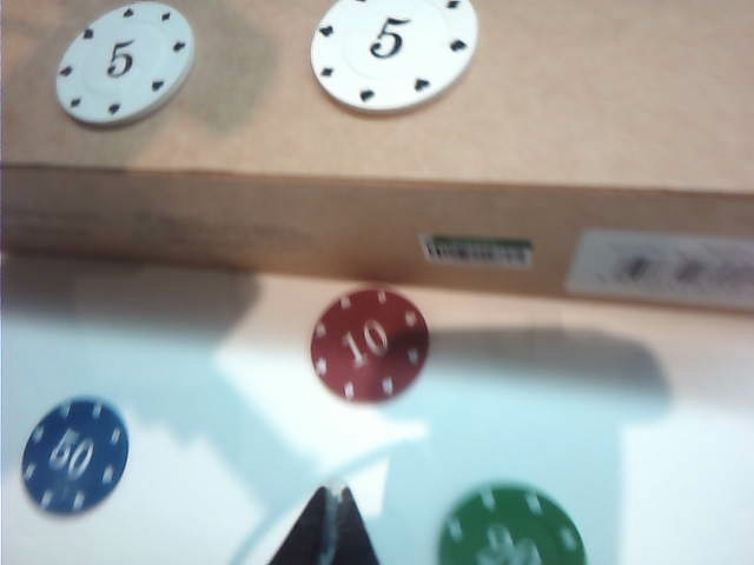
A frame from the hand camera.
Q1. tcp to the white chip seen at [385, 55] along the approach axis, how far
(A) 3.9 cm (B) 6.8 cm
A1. B

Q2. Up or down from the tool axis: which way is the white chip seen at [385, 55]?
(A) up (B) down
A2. A

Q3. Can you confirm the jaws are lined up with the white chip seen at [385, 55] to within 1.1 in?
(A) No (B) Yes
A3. A

